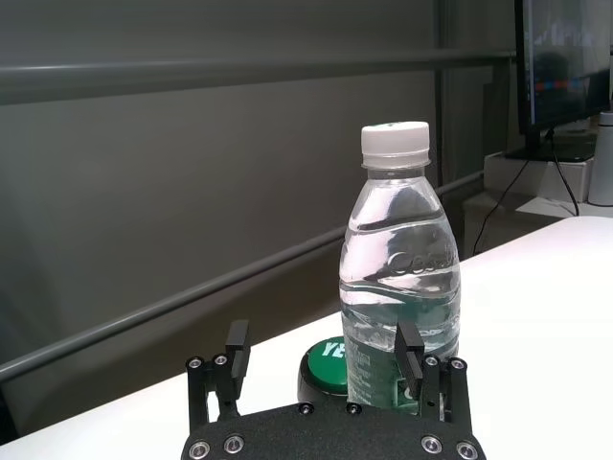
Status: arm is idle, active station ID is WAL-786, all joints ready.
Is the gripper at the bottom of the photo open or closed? The gripper is open, with its two fingers apart.
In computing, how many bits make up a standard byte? Eight bits
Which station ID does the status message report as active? The active station ID is WAL-786.
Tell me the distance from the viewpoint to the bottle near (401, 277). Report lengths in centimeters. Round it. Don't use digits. Seventeen centimetres
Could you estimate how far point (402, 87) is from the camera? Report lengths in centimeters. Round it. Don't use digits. One hundred eleven centimetres
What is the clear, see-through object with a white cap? It is a plastic bottle.
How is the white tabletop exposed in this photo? Very bright, nearly washed out
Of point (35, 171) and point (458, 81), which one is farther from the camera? Point (458, 81)
